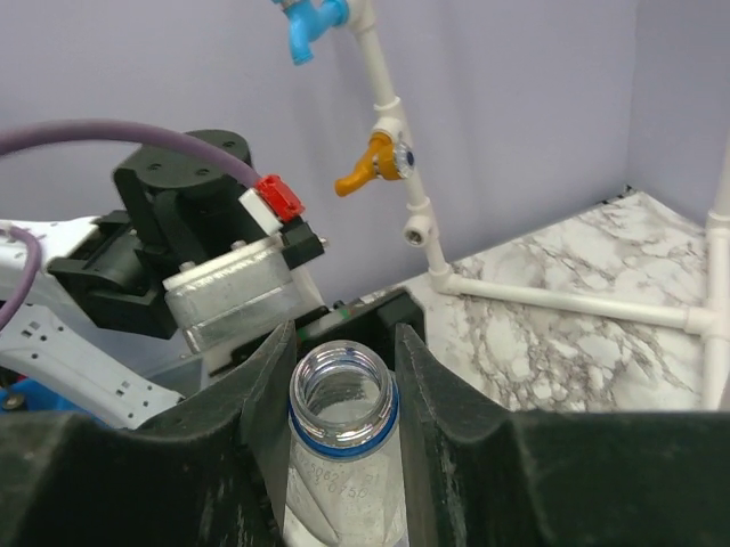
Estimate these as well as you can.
### Compare the depth of the spot at pixel column 533, row 114 and the spot at pixel column 357, row 171. Which is farther?
1) the spot at pixel column 357, row 171
2) the spot at pixel column 533, row 114
2

### Tell me which of the spot at pixel column 183, row 377 and the spot at pixel column 284, row 291 is more distant from the lens.
1) the spot at pixel column 284, row 291
2) the spot at pixel column 183, row 377
2

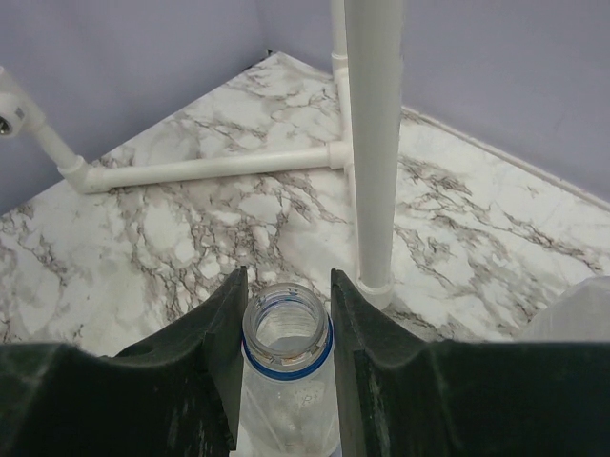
### Compare the depth of the spot at pixel column 211, row 374 and the spot at pixel column 210, row 219. Which is farther?
1) the spot at pixel column 210, row 219
2) the spot at pixel column 211, row 374
1

### Tell me which of the spot at pixel column 386, row 34 and the spot at pixel column 586, row 102 is more distant from the lens.
1) the spot at pixel column 586, row 102
2) the spot at pixel column 386, row 34
1

